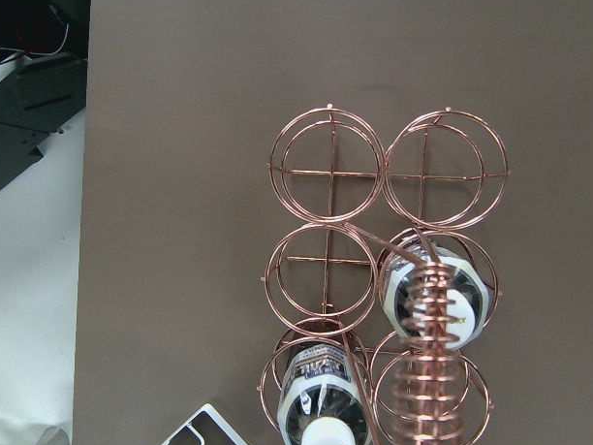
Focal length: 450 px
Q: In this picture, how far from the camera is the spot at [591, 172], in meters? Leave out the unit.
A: 0.425
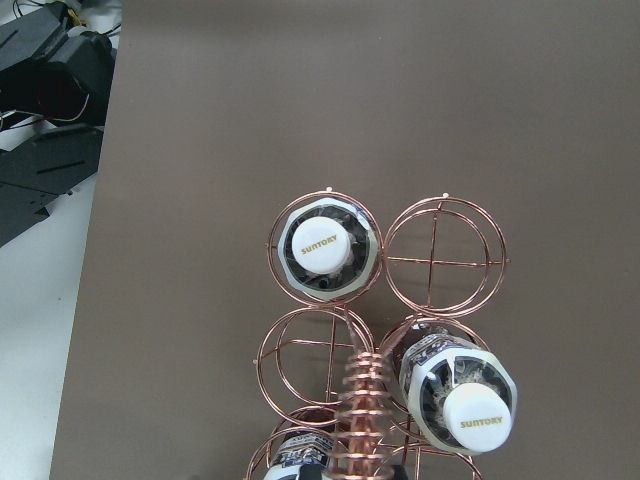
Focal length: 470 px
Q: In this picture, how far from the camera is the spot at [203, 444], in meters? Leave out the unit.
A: 0.486
